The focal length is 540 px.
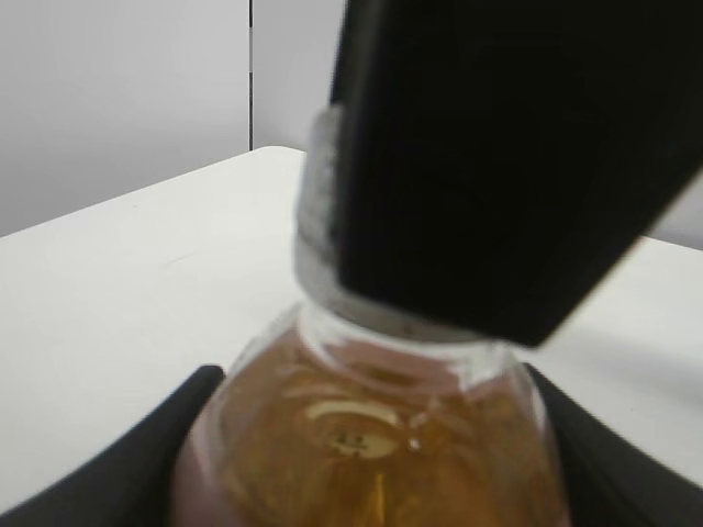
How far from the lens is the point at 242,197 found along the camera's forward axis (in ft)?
1.662

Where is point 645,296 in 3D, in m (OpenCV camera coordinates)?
(0.215, 0.036, 0.403)

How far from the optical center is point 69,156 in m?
0.526

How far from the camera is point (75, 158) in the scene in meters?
0.532

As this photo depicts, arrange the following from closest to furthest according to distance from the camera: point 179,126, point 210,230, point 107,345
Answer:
point 107,345, point 210,230, point 179,126

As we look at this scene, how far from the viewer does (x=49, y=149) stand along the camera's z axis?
0.507 meters

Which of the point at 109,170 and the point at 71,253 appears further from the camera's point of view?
the point at 109,170

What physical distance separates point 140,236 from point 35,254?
69 mm

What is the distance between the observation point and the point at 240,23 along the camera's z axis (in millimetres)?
651

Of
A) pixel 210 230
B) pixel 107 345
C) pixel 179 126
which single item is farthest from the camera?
pixel 179 126

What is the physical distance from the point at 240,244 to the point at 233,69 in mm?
334

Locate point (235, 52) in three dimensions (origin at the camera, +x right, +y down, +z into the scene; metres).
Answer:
(-0.146, -0.240, 0.664)

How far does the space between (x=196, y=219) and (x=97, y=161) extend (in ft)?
0.578

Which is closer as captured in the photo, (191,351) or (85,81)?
(191,351)

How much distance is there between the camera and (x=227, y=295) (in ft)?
1.172

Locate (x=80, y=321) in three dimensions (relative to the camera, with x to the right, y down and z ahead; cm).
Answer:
(-15.8, 4.2, 31.3)

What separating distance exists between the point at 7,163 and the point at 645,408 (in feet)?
1.716

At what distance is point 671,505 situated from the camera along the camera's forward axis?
62 mm

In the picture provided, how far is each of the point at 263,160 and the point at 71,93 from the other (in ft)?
0.637

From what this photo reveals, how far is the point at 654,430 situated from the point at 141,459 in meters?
0.275

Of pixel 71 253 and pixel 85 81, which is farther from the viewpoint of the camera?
pixel 85 81

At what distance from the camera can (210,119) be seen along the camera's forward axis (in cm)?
66.8

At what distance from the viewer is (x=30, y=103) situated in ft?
1.572
